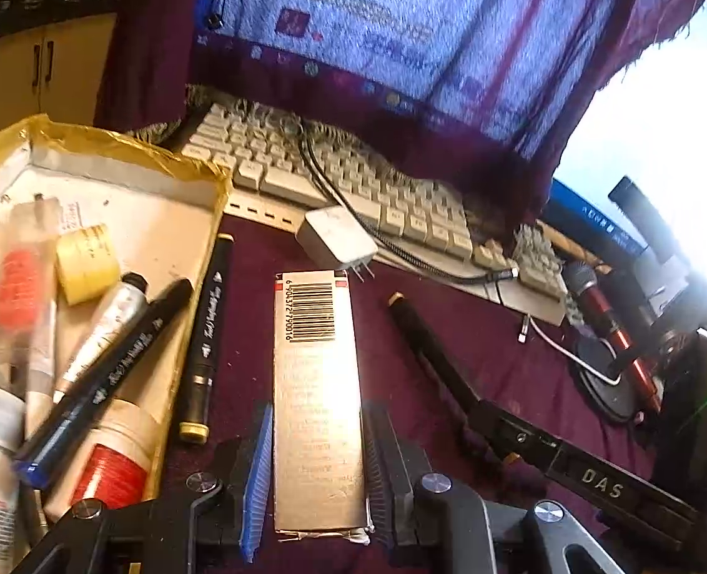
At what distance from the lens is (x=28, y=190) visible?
201 mm

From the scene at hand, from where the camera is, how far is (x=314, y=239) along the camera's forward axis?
0.28m

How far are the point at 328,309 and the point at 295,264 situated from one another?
0.15 metres

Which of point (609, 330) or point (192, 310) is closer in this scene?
point (192, 310)

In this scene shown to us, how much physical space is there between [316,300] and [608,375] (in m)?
0.34

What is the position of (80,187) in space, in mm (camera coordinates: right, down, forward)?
(-202, -79, 228)

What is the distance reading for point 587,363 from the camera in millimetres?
325

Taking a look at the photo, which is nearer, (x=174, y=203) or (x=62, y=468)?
(x=62, y=468)

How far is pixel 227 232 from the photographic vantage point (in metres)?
0.27

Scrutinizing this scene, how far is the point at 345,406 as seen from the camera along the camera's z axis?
4.26 inches

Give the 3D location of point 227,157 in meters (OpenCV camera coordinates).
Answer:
(-0.102, -0.109, 0.293)

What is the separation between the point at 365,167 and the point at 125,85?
9.22 inches

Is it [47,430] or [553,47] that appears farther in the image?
[553,47]

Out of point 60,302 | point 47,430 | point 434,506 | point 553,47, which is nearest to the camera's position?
point 434,506

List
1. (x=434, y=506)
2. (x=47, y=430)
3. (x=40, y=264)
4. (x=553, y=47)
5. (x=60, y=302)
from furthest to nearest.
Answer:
1. (x=553, y=47)
2. (x=60, y=302)
3. (x=40, y=264)
4. (x=47, y=430)
5. (x=434, y=506)

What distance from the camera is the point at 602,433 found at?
0.28 meters

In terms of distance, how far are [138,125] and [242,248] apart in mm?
150

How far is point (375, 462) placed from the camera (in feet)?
0.28

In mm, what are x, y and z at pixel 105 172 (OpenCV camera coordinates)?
(-183, -90, 237)

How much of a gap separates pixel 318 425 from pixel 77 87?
1.29 meters

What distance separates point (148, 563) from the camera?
45 millimetres

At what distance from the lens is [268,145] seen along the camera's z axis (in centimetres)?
33.1

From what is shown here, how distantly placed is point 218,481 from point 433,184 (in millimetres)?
371
